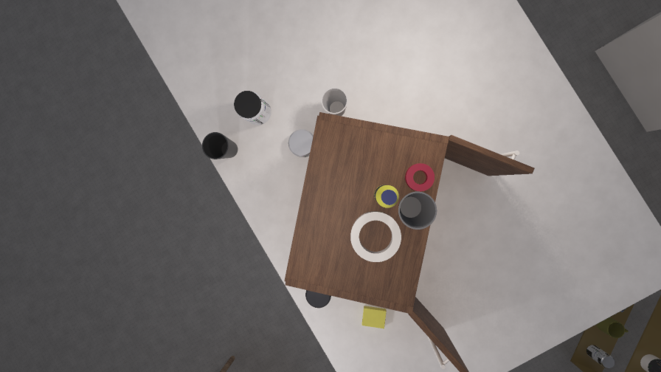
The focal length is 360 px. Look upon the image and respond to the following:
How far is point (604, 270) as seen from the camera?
1056mm

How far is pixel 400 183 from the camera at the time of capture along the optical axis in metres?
0.827

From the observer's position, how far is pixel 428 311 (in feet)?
3.577

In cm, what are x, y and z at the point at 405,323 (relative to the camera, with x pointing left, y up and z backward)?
(-23.3, -42.7, -110.5)

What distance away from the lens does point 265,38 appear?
1132 mm

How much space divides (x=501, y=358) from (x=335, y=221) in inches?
28.19

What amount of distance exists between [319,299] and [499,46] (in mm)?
920

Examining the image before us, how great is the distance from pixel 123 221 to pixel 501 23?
2126 mm

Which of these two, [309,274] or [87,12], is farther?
[87,12]

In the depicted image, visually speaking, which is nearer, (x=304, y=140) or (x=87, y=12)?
(x=304, y=140)

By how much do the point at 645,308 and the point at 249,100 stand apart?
7.363 ft

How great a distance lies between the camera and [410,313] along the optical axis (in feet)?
2.714

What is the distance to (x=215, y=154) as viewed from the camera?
1.089 metres

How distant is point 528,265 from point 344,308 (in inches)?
22.65

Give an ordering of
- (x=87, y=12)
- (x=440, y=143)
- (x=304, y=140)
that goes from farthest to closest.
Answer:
(x=87, y=12)
(x=304, y=140)
(x=440, y=143)

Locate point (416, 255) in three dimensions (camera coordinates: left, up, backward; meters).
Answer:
(-0.199, -0.162, -0.825)

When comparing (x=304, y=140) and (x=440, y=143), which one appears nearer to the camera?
(x=440, y=143)

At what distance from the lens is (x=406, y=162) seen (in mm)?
825

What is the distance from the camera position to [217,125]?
3.764ft

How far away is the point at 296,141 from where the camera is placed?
3.581 feet

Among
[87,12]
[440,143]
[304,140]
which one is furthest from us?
[87,12]

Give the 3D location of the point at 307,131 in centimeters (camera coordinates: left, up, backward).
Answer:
(6.9, 16.6, -108.9)

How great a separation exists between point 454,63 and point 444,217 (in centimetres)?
47.2
